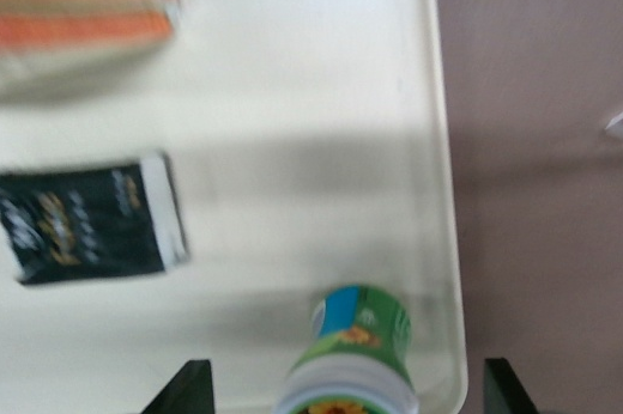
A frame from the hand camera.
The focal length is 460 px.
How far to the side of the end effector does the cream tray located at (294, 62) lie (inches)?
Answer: 1.2 inches to the left.
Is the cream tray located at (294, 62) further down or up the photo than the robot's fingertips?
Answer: Up.
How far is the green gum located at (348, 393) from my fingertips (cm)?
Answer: 0.9 centimeters.
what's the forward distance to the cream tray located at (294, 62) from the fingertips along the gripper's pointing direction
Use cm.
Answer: 6.6 centimeters.
